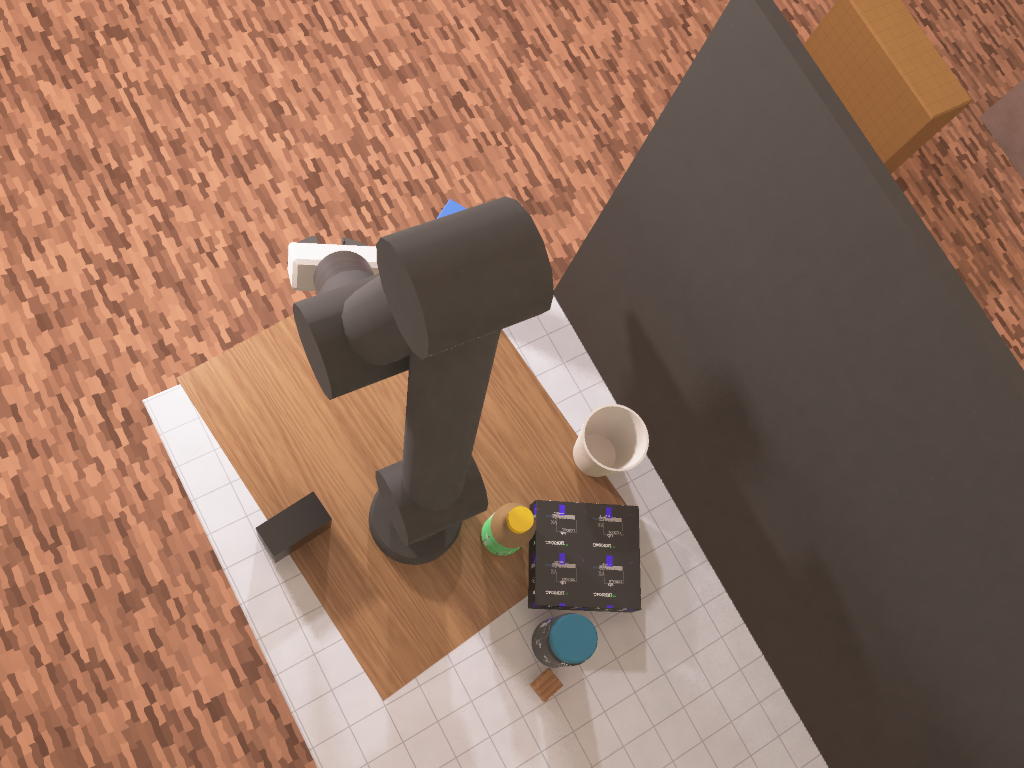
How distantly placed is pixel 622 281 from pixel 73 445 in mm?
1105

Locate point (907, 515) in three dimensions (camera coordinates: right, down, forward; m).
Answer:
(0.474, 0.158, 1.130)

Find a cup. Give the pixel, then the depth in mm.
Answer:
(610, 441), 1284 mm

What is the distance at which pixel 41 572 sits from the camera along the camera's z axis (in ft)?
5.695

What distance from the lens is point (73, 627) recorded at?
171.8cm

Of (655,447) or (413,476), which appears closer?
(413,476)

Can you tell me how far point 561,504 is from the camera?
47.49 inches

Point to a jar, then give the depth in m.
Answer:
(564,640), 1.091 m

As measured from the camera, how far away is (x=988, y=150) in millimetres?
2530

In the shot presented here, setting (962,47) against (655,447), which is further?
(962,47)

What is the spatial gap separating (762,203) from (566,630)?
1.818 feet

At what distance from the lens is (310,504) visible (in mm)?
1124

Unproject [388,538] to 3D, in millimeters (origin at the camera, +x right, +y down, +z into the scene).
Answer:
(-151, 189, 1153)

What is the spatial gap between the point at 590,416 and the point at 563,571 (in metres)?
0.197

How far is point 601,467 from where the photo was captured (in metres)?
1.181

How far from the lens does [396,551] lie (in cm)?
115.0

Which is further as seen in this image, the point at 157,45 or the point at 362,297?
the point at 157,45

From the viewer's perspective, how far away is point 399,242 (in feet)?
2.034

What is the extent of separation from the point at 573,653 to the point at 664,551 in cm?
23.2
